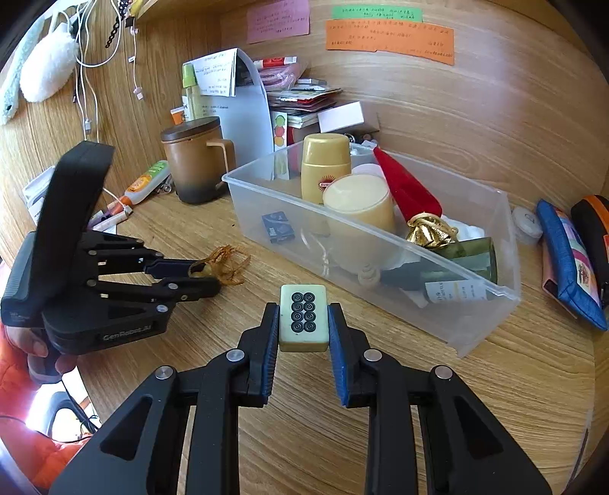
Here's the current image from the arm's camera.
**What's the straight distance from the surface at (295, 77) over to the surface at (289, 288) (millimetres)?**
It comes to 325 mm.

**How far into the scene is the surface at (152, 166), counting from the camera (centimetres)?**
37.2 cm, roughly.

